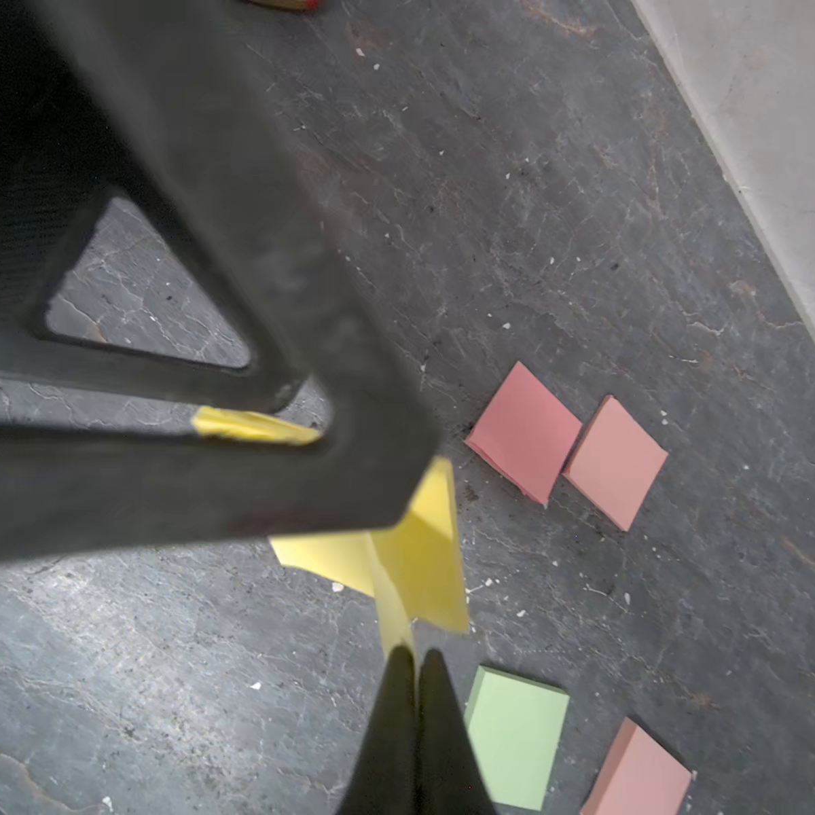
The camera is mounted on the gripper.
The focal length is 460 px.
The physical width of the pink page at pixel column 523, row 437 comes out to 8 cm.
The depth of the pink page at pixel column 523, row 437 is 35 cm.
